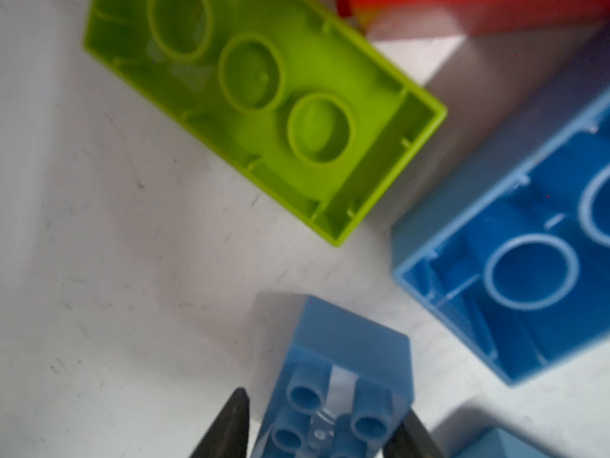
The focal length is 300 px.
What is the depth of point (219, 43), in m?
0.058
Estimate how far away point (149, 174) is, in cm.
8.3
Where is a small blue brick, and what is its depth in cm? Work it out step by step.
Position in the image: (340, 400)
Endpoints: (271, 395), (390, 436)
Span in pixels = sqrt((390 - 271)**2 + (436 - 395)**2) = 126 px
True span ~ 2.9 cm
Depth = focal length * true span / span in pixels = 300 * 2.9 / 126 = 6.9 cm
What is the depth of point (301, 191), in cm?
7.0
